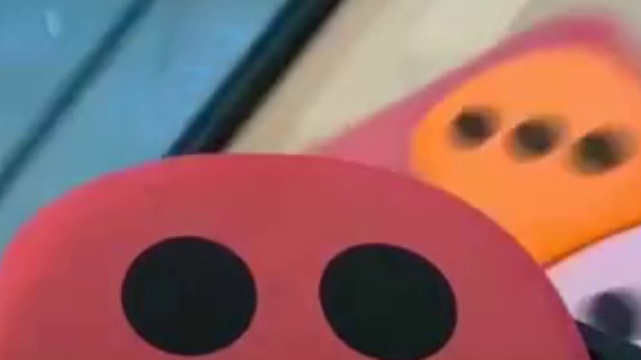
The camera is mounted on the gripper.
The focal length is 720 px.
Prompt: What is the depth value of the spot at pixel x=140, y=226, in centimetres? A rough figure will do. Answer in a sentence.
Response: The z-distance from the camera to the spot at pixel x=140, y=226 is 9cm.

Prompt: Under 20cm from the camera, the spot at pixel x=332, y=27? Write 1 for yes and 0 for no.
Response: 0

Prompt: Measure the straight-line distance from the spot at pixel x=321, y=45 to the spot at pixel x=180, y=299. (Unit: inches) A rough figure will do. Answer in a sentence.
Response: Between the spot at pixel x=321, y=45 and the spot at pixel x=180, y=299, the distance is 16in.

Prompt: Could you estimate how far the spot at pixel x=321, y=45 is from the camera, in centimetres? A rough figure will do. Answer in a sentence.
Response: The spot at pixel x=321, y=45 is at a depth of 48cm.

